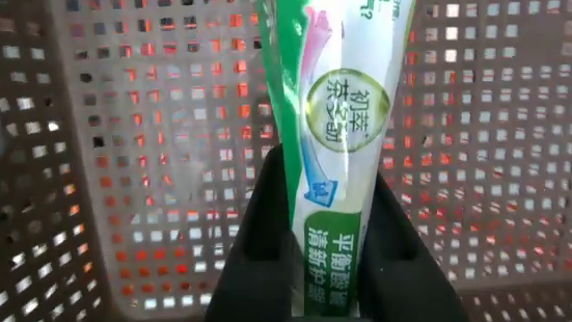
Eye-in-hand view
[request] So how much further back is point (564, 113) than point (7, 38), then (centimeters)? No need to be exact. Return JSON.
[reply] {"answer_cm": 4}
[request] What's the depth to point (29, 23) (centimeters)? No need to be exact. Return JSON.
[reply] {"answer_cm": 16}
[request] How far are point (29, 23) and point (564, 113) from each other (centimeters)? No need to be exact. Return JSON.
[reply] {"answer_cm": 28}
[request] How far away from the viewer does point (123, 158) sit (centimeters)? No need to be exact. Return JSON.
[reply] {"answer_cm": 18}
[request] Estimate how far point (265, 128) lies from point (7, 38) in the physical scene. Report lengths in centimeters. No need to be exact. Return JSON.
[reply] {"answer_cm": 12}
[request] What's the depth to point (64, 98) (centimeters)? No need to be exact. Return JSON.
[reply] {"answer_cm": 17}
